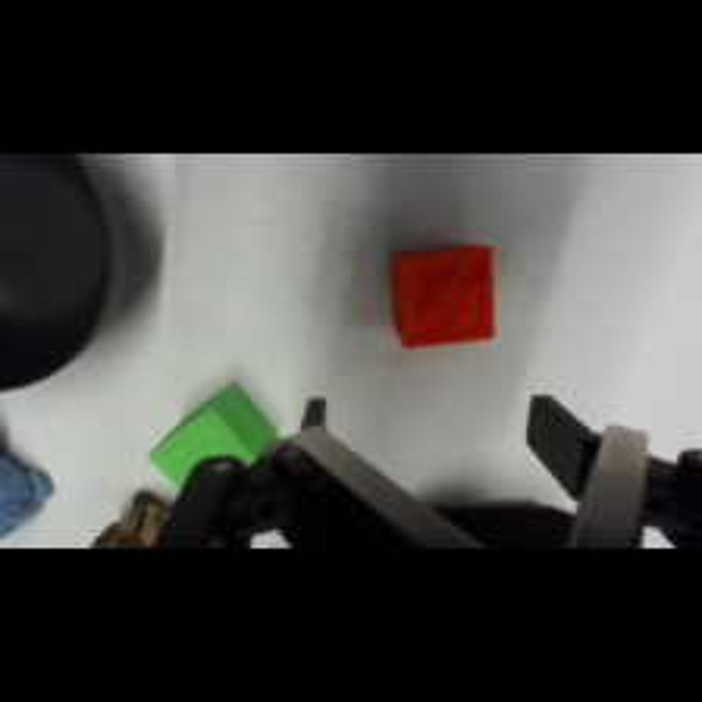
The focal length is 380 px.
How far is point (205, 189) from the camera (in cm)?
25.2
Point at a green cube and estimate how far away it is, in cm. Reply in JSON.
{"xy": [230, 424], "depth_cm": 24.6}
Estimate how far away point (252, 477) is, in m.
0.10
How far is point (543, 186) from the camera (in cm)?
25.3
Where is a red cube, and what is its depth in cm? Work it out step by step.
Location: (446, 296)
Endpoints: (397, 301), (494, 293)
Apparent size = √((494 − 397)² + (301 − 293)²) = 97 px
Physical size ≈ 5.6 cm
Depth = focal length × physical size / apparent size = 380 × 5.6 / 97 = 21.9 cm
